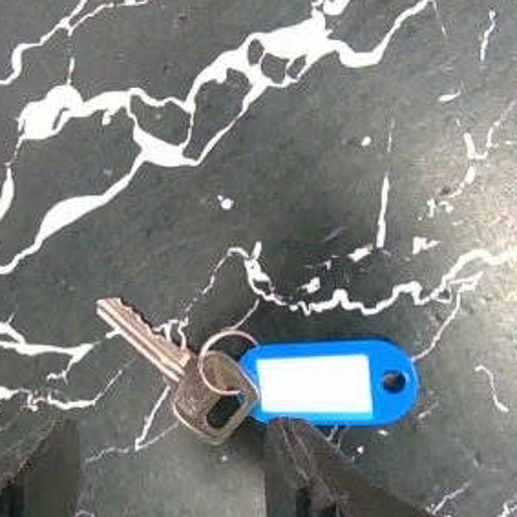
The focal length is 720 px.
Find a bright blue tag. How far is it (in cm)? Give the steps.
Pixel: (360, 382)
Edge pixels: (256, 382), (417, 382)
Apparent size = 417 - 256 = 161 px
Real size ~ 4.2 cm
Depth = focal length * real size / apparent size = 720 * 4.2 / 161 = 18.8 cm
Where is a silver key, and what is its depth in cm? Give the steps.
Pixel: (194, 400)
Edge pixels: (107, 299), (241, 421)
Apparent size = sqrt((241 - 107)**2 + (421 - 299)**2) = 181 px
Real size ~ 5.1 cm
Depth = focal length * real size / apparent size = 720 * 5.1 / 181 = 20.3 cm
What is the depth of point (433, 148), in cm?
17.8
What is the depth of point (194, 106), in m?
0.192
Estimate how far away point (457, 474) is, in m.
0.187
